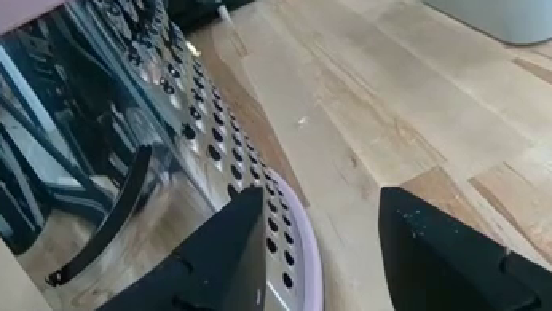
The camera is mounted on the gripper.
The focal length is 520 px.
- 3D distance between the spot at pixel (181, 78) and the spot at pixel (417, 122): 20.2cm
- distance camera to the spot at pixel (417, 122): 36.1cm
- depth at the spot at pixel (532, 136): 30.8cm
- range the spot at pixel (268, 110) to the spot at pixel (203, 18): 31.0cm
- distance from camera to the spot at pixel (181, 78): 21.4cm
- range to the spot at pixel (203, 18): 70.3cm
